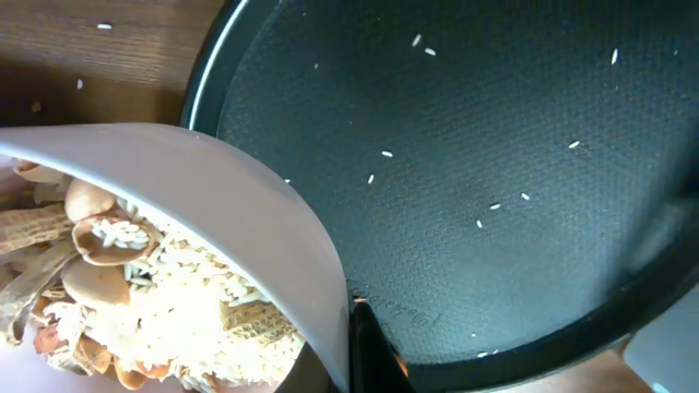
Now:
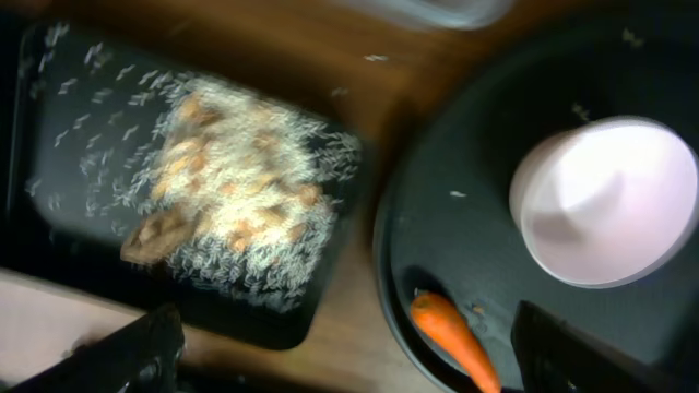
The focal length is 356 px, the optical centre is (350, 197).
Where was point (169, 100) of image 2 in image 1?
out of view
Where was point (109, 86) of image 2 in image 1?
out of view
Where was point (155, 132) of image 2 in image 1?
out of view
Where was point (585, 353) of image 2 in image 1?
on the gripper
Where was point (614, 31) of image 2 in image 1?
out of view
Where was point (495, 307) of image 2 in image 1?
[382, 291]
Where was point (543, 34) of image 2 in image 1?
out of view
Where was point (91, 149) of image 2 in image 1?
out of view
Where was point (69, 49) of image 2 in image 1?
out of view
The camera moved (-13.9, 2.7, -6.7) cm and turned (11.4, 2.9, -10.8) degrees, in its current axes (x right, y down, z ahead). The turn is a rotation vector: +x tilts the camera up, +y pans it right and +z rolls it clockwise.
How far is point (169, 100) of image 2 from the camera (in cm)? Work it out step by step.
In image 1: out of view, so can't triangulate
Depth ~ 25.9 cm
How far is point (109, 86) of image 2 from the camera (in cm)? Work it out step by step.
In image 1: out of view, so can't triangulate
Depth ~ 25.5 cm
